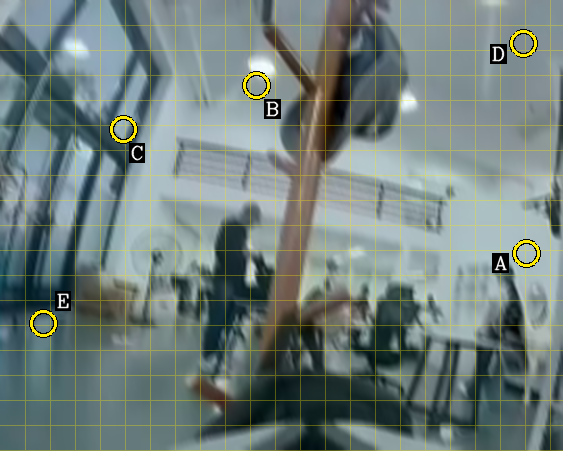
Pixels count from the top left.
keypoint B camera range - 649 centimetres
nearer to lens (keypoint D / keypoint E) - keypoint E
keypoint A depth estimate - 451 centimetres
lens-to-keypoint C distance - 510 centimetres
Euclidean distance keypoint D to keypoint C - 658 centimetres
